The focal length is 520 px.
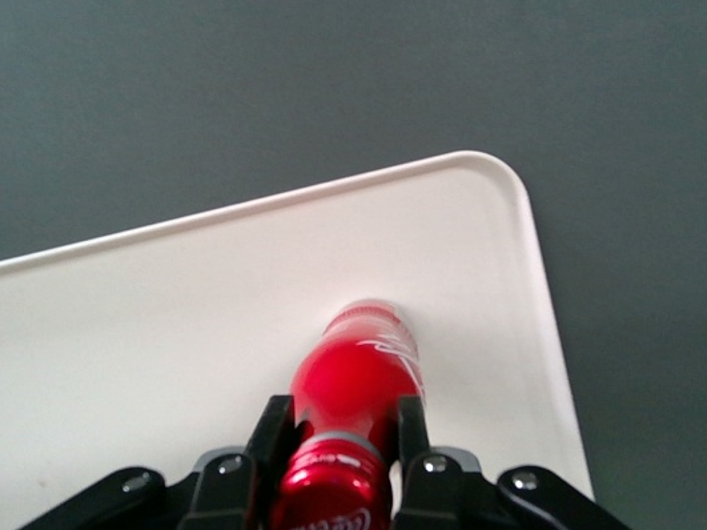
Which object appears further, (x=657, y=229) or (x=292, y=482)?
(x=657, y=229)

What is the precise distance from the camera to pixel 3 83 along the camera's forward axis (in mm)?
292

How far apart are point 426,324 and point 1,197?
255 mm

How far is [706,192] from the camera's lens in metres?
0.295

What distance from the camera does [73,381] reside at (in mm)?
305

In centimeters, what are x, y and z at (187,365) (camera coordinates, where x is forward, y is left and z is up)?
(30.4, 9.7, -5.8)

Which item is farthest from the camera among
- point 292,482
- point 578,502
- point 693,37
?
point 693,37

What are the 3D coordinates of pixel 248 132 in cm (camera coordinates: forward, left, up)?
(29.3, 6.0, 7.6)

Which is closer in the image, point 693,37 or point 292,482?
point 292,482

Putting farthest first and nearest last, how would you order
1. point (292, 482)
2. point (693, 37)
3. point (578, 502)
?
point (693, 37) > point (292, 482) > point (578, 502)

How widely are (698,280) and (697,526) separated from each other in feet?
0.504

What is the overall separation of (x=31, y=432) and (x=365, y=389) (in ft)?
0.828

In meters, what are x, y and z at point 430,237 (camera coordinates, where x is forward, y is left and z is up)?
(0.297, -0.045, 0.016)

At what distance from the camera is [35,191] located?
29.7 cm

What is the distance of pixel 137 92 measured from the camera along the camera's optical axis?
0.956ft

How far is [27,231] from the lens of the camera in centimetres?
29.8

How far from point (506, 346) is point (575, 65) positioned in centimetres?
16.9

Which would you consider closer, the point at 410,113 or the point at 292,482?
the point at 292,482

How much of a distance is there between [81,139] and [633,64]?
32.2cm

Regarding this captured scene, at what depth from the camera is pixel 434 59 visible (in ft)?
0.948

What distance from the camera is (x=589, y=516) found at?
90 mm

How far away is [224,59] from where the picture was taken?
0.290 m

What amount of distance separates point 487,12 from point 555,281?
16.2cm
